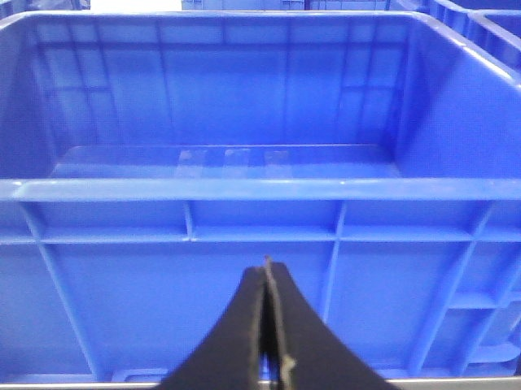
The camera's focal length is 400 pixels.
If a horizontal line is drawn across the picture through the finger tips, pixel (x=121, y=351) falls below it.
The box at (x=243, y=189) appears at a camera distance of 6.6 in.
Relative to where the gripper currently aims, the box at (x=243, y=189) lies 0.3 in left and 0.4 in up.
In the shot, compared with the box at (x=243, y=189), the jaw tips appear lower.
